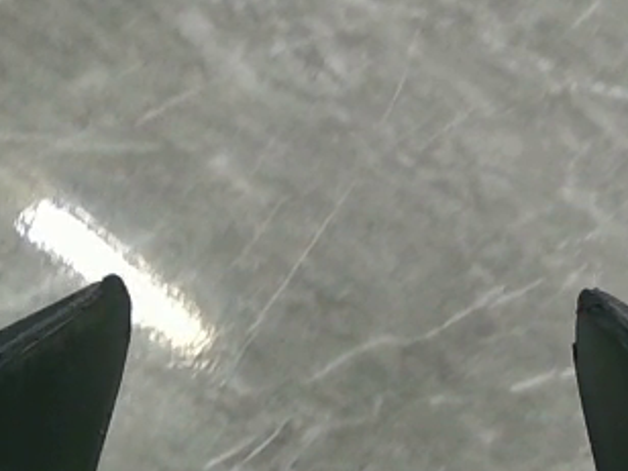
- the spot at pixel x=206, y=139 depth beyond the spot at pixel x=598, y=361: 0.240 m
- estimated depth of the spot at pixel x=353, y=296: 0.376 m
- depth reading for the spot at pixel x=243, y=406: 0.355 m
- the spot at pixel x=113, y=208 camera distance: 0.356 m
